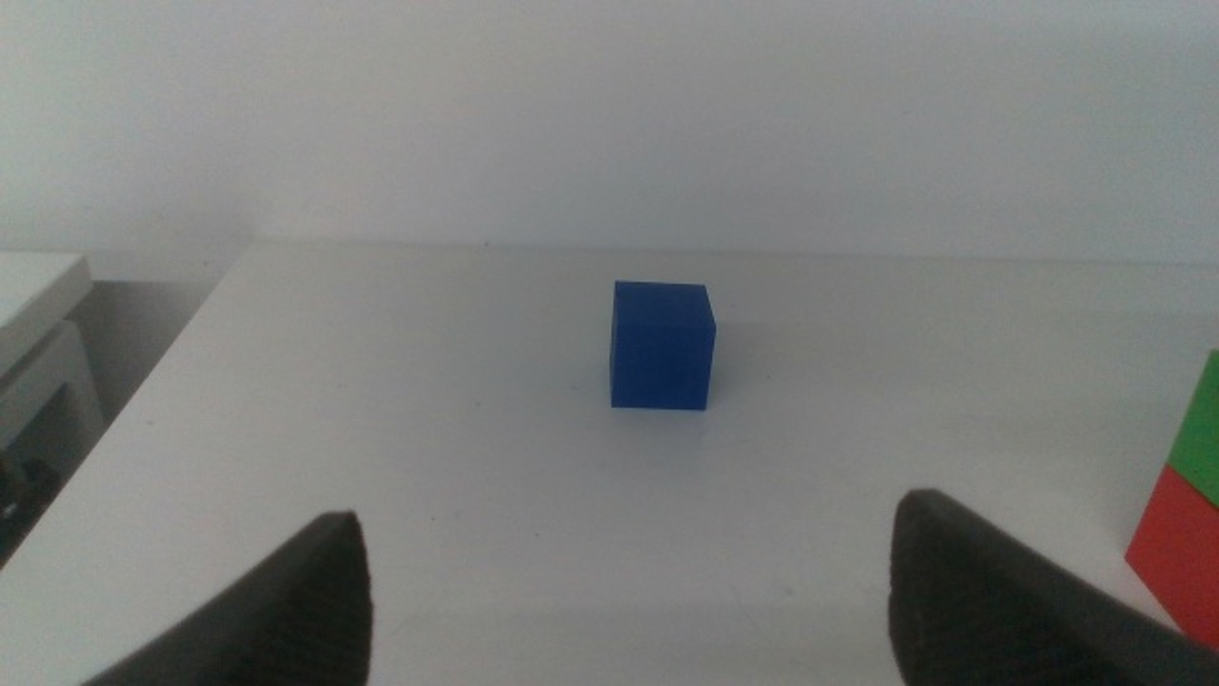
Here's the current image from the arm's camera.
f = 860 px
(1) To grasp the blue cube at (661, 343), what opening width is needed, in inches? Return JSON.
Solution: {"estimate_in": 2.0}
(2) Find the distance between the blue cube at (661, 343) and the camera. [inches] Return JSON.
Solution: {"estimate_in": 17.3}
